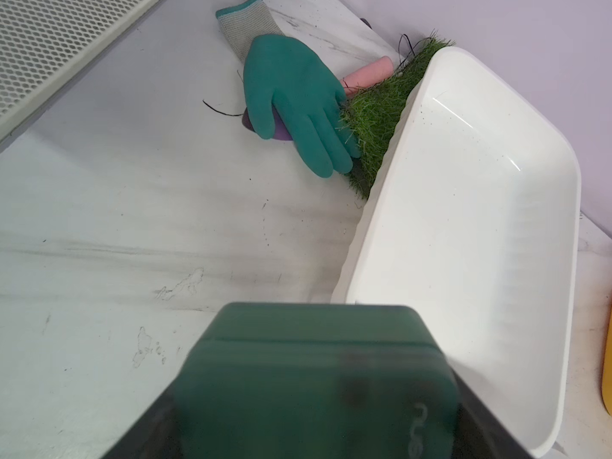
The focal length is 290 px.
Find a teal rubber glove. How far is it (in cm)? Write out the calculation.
Pixel: (290, 82)
Edges: (279, 35), (313, 171)
Size in the image = sqrt((313 - 279)^2 + (171 - 35)^2) = 140 px
Real size: about 16.0 cm
Distance from the camera = focal length * real size / size in the image = 290 * 16.0 / 140 = 33.1 cm
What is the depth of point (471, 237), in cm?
37.5
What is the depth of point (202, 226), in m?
0.280
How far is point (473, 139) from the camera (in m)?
0.409
